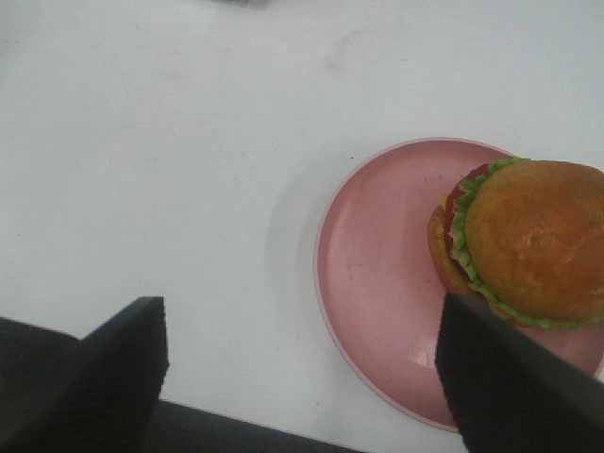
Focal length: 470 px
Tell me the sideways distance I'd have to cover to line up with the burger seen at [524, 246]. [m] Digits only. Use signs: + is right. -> 0.12
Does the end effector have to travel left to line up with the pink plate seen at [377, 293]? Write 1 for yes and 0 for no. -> 0
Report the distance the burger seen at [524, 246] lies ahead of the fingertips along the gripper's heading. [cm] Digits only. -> 13
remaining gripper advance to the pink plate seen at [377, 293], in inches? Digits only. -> 8
